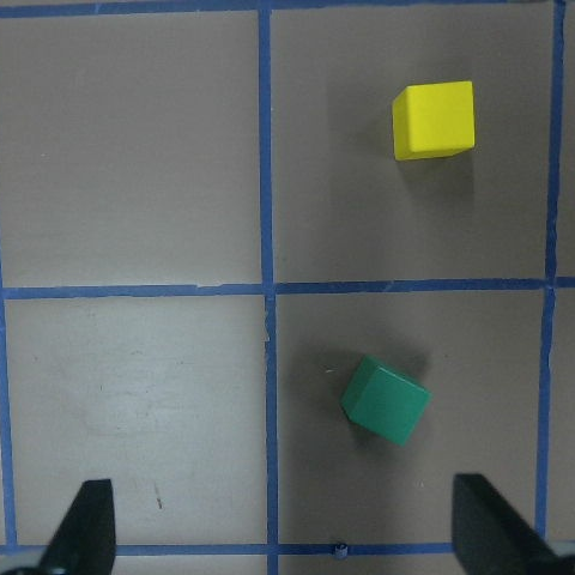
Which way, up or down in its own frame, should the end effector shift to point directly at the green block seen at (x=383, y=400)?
down
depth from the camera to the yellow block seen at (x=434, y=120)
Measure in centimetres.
41.6 cm
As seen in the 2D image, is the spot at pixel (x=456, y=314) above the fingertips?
yes
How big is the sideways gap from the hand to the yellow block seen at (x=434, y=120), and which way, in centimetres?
13.4 cm to the right
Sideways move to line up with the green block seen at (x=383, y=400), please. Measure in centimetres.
10.1 cm to the right
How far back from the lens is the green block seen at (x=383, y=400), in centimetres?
43.4 cm
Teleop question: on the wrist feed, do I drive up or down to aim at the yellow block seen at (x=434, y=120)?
up
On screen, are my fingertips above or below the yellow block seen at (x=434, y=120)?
below
